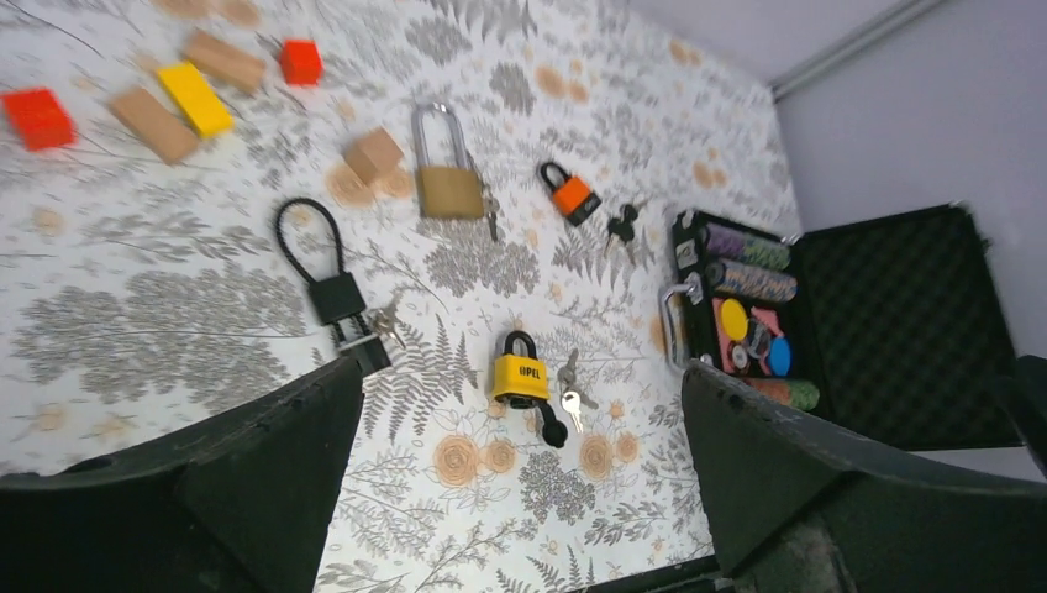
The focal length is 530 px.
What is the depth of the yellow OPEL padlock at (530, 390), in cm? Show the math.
Physical size ≈ 4.1 cm
Endpoints: (501, 401), (547, 385)
Apparent size = √((547 − 501)² + (401 − 385)²) = 49 px
Distance = focal length × physical size / apparent size = 530 × 4.1 / 49 = 44.3 cm
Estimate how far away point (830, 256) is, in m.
0.726
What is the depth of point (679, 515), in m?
0.543
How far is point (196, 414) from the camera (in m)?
0.332
